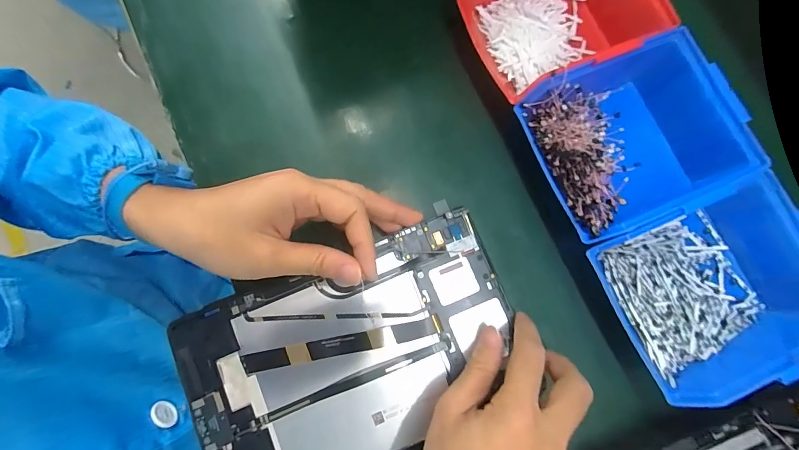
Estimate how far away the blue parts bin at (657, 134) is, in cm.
29.4
